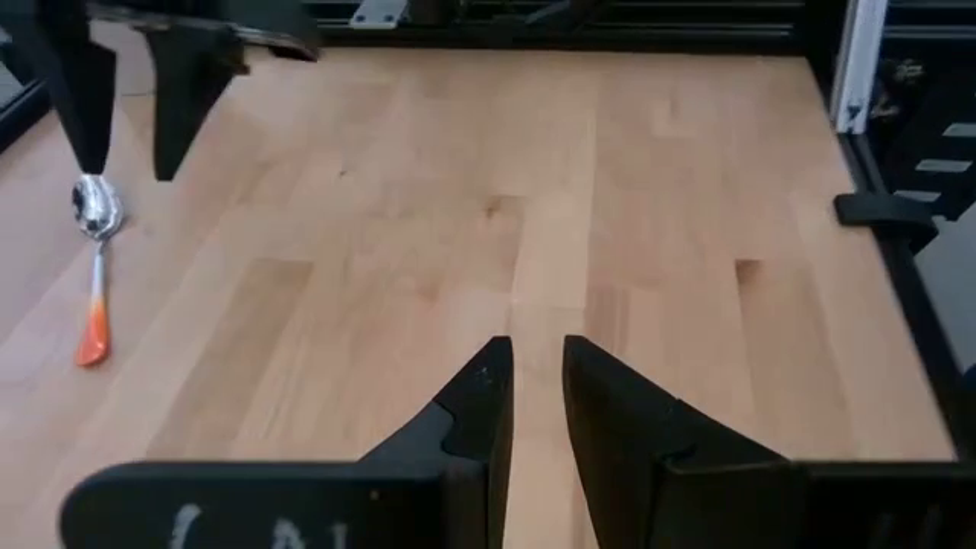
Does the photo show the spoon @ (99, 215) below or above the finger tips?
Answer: above
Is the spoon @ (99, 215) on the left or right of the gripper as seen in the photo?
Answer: left
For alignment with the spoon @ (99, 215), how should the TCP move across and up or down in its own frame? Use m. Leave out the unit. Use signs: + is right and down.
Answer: -0.315, 0.027
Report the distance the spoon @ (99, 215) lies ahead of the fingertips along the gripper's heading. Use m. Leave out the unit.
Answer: 0.275
